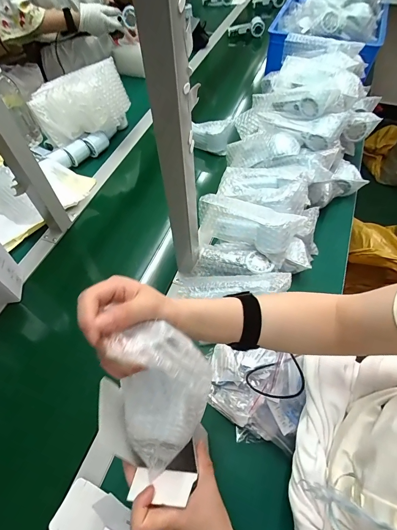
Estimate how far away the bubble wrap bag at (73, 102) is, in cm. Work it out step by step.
Edge pixels: (38, 125), (126, 90)
Actual size: about 26.2 cm
Size in pixels = sqrt((126 - 38)^2 + (125 - 90)^2) = 95 px
Focal length: about 300 px
Distance from the camera = focal length * actual size / size in pixels = 300 * 26.2 / 95 = 82.7 cm
